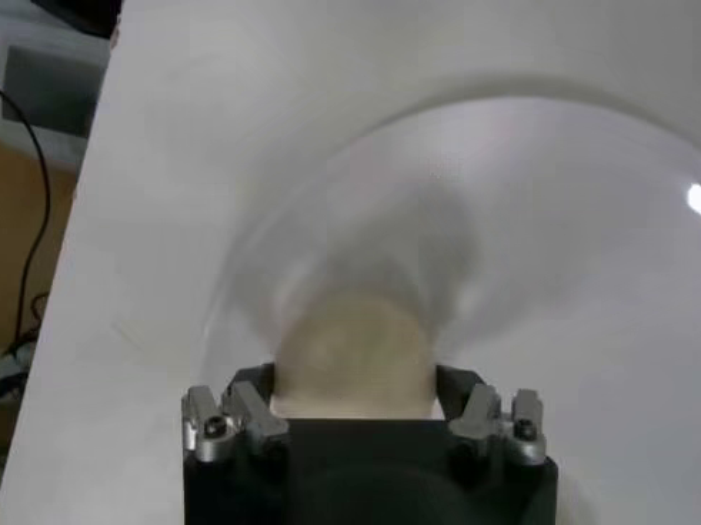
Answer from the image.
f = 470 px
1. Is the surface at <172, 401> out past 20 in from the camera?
No.
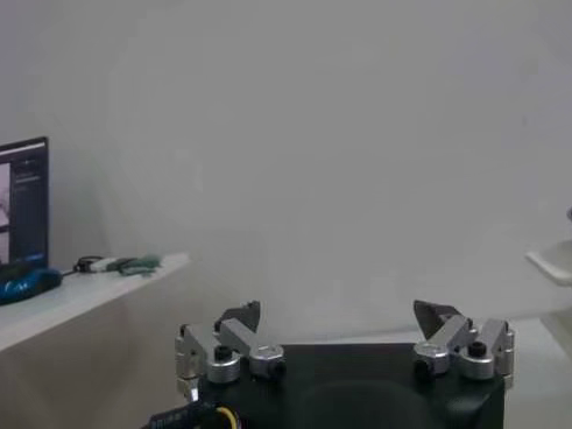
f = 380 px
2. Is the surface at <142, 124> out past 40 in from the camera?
No.
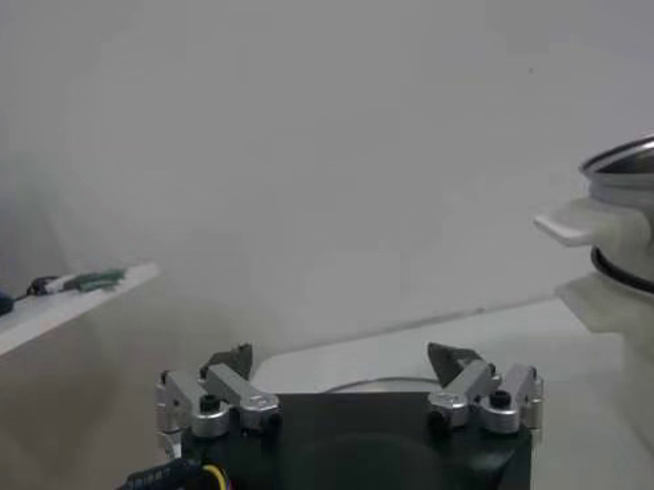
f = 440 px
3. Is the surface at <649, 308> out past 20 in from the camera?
No.
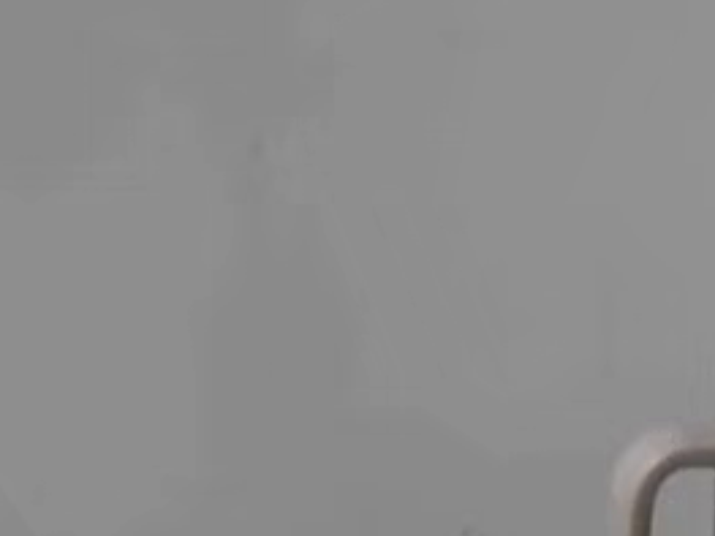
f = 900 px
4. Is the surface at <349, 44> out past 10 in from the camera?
Yes.
